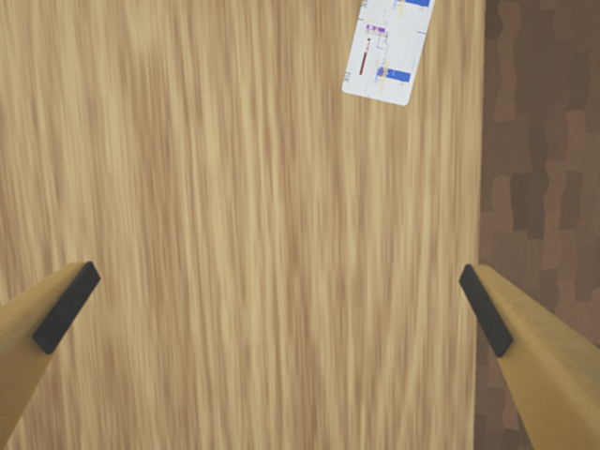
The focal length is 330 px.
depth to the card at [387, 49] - 26.4 cm
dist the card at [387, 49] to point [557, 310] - 103.6 cm
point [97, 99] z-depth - 28.1 cm
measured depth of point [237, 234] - 28.8 cm
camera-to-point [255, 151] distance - 27.9 cm
